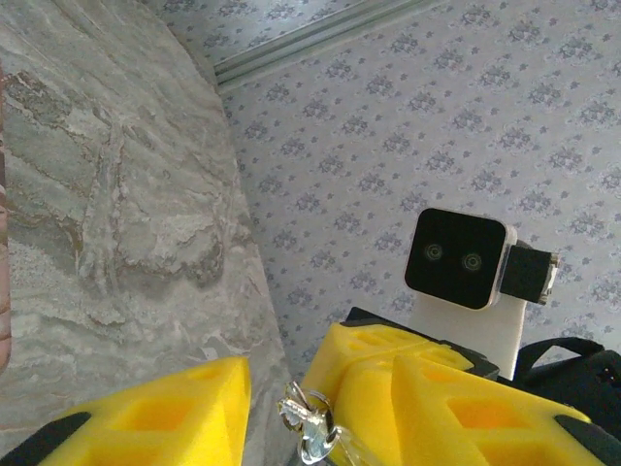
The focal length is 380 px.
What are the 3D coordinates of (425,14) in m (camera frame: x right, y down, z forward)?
(0.205, -0.408, 0.701)

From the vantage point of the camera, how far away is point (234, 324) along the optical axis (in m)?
0.54

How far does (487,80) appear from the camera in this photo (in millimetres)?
673

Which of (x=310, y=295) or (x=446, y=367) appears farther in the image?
(x=310, y=295)

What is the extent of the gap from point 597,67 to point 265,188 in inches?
24.41

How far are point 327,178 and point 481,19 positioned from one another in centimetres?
39.5

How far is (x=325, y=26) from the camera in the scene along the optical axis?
72.1cm

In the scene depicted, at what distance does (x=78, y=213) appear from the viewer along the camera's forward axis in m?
0.34

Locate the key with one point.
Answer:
[312, 432]

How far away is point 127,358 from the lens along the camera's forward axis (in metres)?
0.35

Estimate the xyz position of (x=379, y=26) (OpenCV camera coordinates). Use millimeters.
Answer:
(123, -394, 719)

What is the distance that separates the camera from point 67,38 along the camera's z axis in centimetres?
38.3

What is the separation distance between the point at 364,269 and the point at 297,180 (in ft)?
0.72

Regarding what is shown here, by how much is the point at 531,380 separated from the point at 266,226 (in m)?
0.61

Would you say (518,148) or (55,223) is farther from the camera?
(518,148)

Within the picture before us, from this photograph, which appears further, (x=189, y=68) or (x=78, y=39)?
(x=189, y=68)

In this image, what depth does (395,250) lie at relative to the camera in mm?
707

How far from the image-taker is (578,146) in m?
0.64
